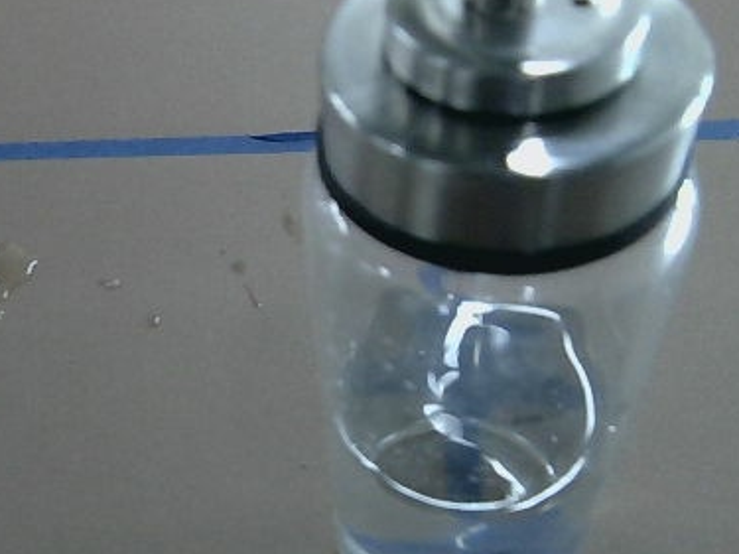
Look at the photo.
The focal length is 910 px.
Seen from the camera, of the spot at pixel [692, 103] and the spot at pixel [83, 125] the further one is the spot at pixel [83, 125].
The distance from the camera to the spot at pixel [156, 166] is 13.8 in.
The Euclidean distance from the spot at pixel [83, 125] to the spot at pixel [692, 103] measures 11.5 in.
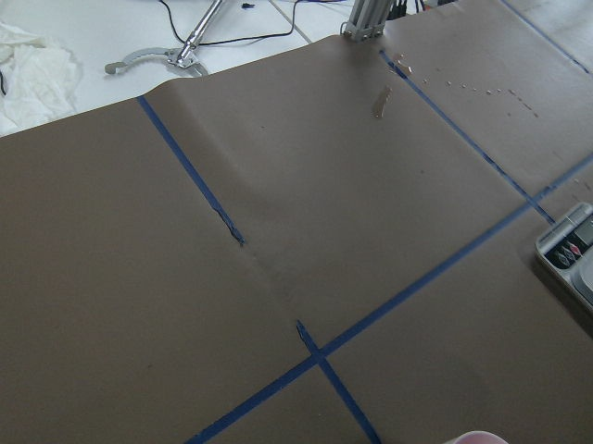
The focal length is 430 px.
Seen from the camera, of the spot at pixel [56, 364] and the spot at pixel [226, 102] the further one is the spot at pixel [226, 102].
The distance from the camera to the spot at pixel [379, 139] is 24.5 in.
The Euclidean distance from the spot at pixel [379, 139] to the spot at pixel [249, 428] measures 16.4 in.
